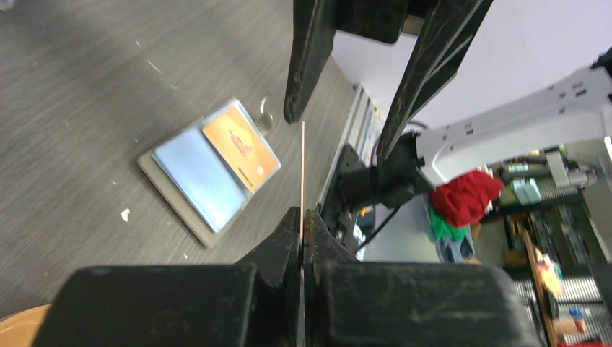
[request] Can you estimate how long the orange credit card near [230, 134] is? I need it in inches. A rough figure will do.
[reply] 3 inches.
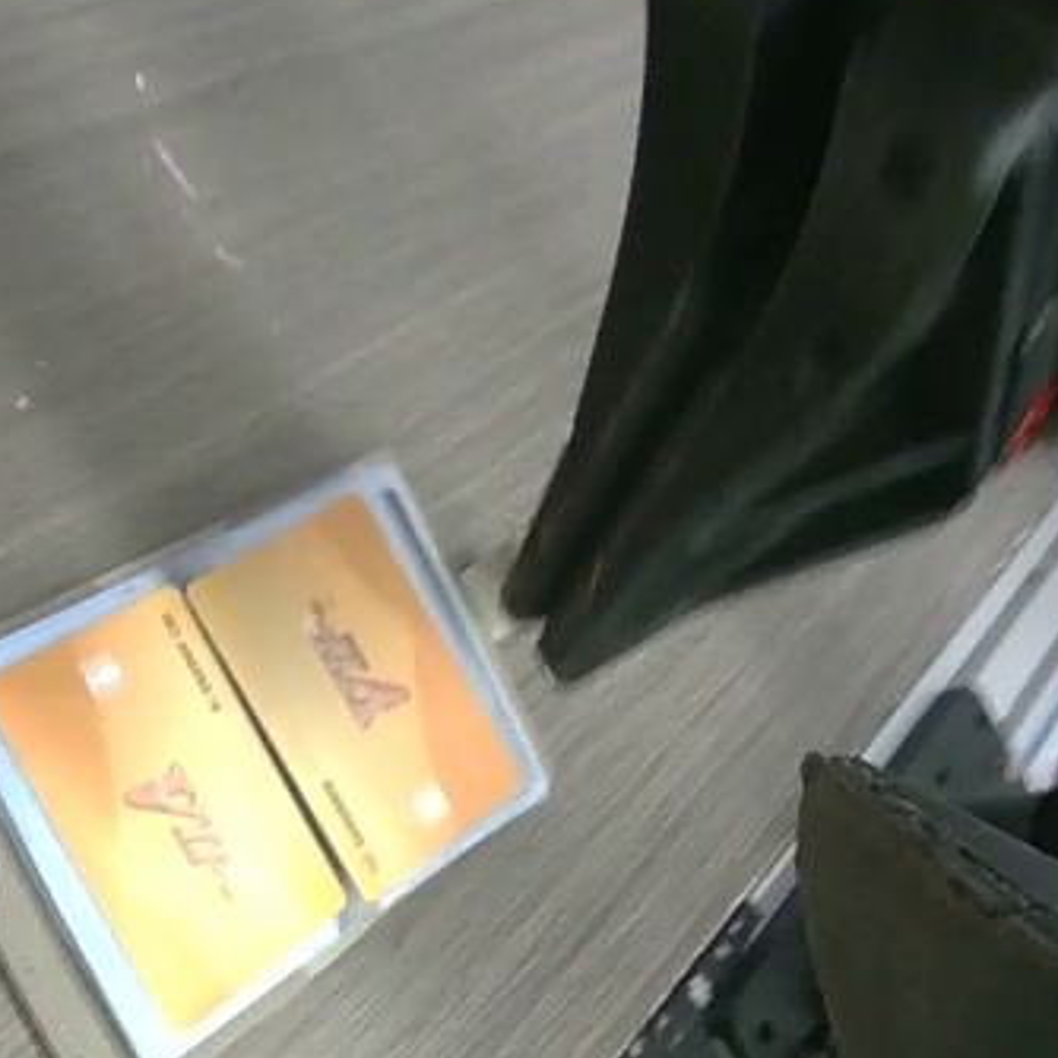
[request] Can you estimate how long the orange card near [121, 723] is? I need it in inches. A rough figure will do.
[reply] 3 inches.
